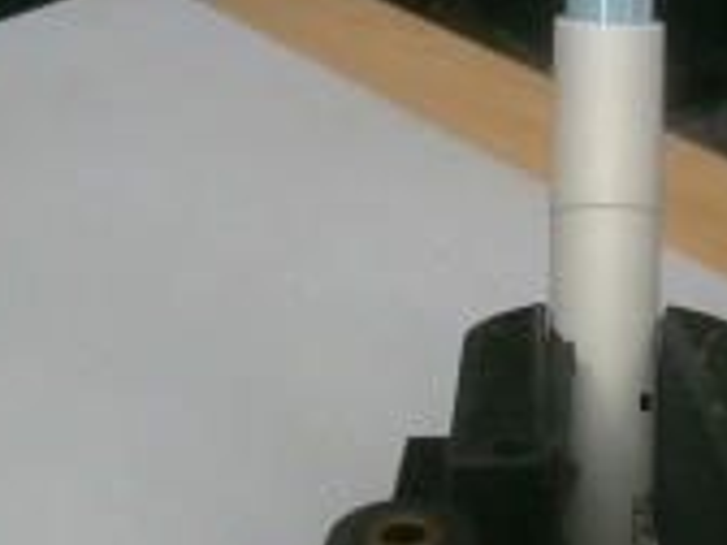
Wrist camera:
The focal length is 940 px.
which farther pixel <378, 214> vs the white pen at <612, 257>: pixel <378, 214>
depth at pixel <2, 460>: 27.5cm
pixel <629, 460> observed depth: 9.1cm
measured depth of pixel <690, 495>: 8.0cm
